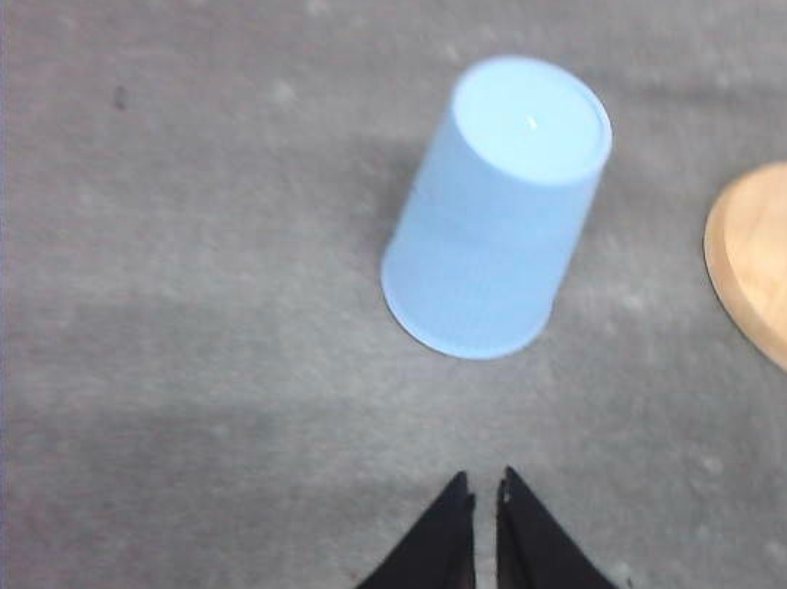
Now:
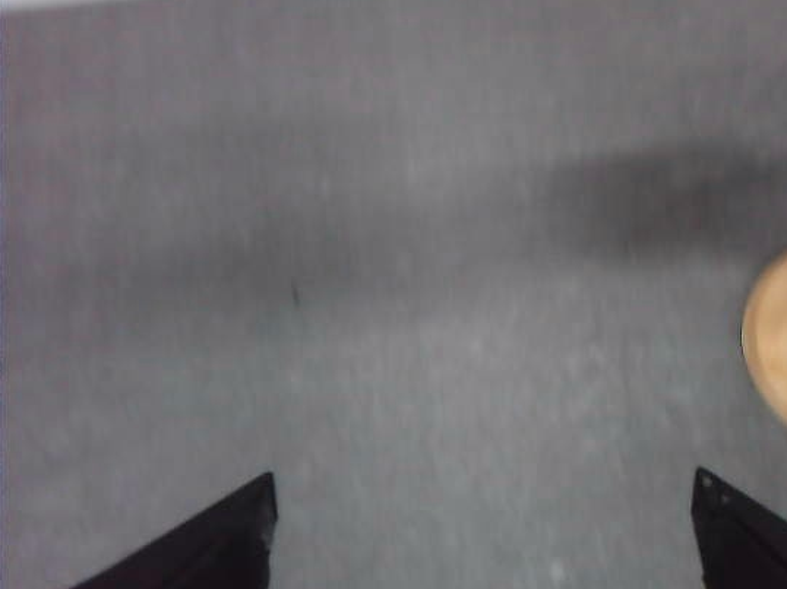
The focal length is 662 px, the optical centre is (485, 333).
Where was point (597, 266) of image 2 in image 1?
hidden
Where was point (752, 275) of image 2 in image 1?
[714, 185]
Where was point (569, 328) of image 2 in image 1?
hidden
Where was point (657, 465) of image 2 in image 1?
[596, 381]
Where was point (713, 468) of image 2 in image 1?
[670, 394]
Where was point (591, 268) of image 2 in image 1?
hidden
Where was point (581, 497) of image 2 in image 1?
[488, 410]
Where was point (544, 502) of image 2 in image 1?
[433, 410]
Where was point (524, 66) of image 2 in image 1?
out of view
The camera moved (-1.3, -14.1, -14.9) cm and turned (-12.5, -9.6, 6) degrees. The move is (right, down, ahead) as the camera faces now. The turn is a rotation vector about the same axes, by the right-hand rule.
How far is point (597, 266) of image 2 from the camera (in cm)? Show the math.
Match in image 1: hidden, so can't triangulate
Estimated depth ≈ 48.3 cm
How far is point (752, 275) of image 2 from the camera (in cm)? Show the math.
Match in image 1: (714, 185)
Lens distortion: small
With the camera's turn undone = (714, 185) rotated by (12.5, 9.6, -6) degrees = (846, -31)
Disparity in y = -31 − 275 = -306 px
Pixels from centre = -31 − 333 = -364 px
Depth = (focal length × move down − pixels from centre × move ahead) ÷ disparity = (662 × (-14.1) − (-364) × (-14.9)) ÷ (-306) = (-9334.2 − 5423.6) ÷ (-306) = -14757.8 ÷ (-306) = 48.2 cm
